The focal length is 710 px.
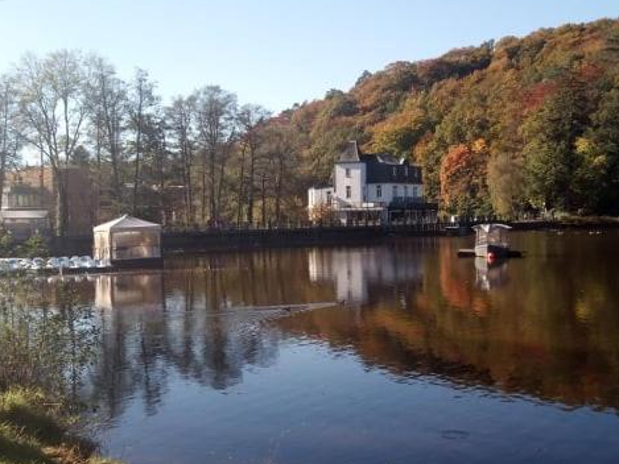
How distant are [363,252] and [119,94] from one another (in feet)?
70.1

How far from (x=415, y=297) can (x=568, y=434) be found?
644 inches

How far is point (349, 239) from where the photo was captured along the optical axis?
66199 millimetres

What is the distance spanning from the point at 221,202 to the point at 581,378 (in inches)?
2107

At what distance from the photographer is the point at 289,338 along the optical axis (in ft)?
64.0

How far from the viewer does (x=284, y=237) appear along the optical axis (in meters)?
61.3

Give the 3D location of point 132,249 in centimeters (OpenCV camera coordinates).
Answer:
(-1011, 103, 4064)

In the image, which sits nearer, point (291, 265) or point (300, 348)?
point (300, 348)

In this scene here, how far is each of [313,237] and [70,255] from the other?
935 inches

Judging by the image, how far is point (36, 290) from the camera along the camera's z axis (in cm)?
1307

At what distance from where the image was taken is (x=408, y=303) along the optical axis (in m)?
25.5

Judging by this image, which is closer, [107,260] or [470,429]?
[470,429]

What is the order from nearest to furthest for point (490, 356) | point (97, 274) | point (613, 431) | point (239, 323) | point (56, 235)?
point (613, 431) < point (490, 356) < point (239, 323) < point (97, 274) < point (56, 235)

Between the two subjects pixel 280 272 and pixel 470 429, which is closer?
pixel 470 429

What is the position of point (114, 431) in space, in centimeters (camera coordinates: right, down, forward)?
(-310, 318, 1119)

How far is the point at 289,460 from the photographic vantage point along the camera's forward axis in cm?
986

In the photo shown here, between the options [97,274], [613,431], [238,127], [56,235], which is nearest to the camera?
[613,431]

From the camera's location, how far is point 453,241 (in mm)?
64915

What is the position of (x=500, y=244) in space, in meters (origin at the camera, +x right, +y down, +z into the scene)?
(11.93, 0.79, 44.31)

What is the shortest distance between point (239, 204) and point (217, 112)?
9269 mm

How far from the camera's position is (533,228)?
2990 inches

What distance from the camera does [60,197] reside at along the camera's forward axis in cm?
5086

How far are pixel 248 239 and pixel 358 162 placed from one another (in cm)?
2387
